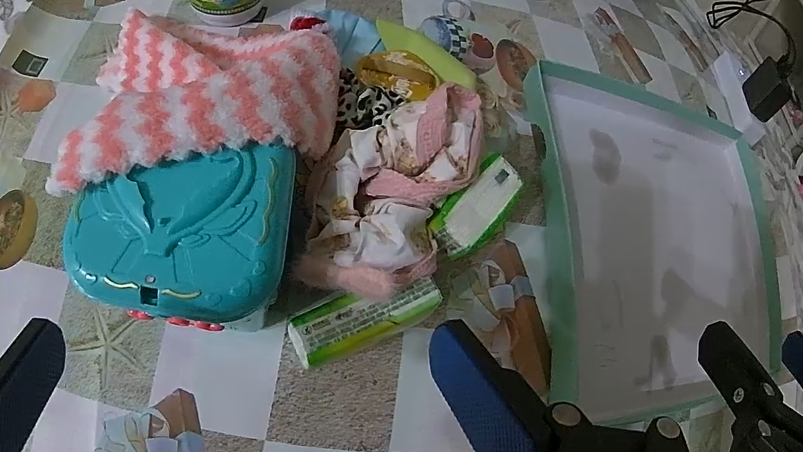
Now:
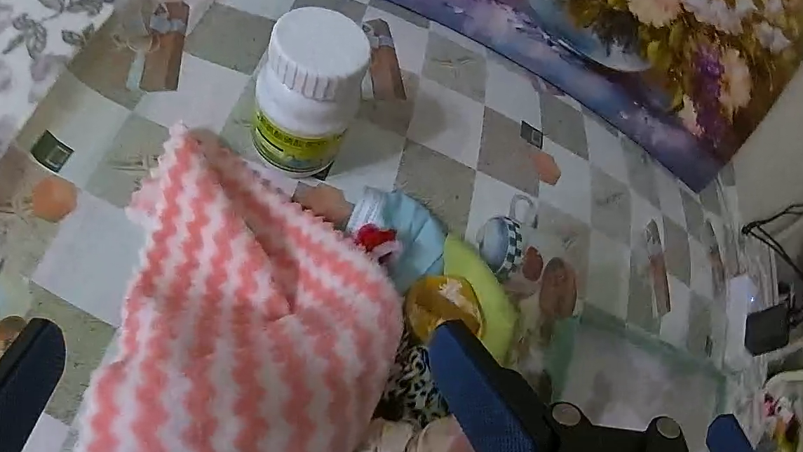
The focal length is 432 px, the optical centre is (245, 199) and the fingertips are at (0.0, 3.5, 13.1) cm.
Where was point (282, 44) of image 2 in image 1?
out of view
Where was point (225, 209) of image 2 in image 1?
[174, 42]
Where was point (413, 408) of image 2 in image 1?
[378, 120]
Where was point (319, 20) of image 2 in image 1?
out of view
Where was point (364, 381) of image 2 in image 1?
[307, 80]
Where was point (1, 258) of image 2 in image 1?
out of view
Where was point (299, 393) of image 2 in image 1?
[239, 80]
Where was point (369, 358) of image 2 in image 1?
[307, 63]
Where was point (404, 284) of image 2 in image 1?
[349, 61]
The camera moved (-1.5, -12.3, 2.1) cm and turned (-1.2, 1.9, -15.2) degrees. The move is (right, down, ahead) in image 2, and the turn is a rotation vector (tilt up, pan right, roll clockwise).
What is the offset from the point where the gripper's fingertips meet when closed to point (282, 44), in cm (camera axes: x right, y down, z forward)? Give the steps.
Match in image 1: out of view, so can't triangulate
Depth by eye ≈ 19.9 cm
Right of the camera ≈ 1.8 cm
Down from the camera ≈ -7.5 cm
From the fingertips = (right, down, depth) - fingertips = (1.8, -7.5, 19.9) - (0.0, 3.5, 13.1) = (1.8, -11.0, 6.8) cm
If I closed now, would that point be between the fingertips? no
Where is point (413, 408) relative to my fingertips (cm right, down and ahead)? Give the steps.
Match in image 1: (378, 120)
Lens distortion: too large to triangulate
Depth by eye ≈ 18.0 cm
Right of the camera ≈ 8.2 cm
Down from the camera ≈ 10.1 cm
From the fingertips = (right, down, depth) - fingertips = (8.2, 10.1, 18.0) - (0.0, 3.5, 13.1) = (8.2, 6.6, 4.9) cm
If I closed now, would that point be between the fingertips? no
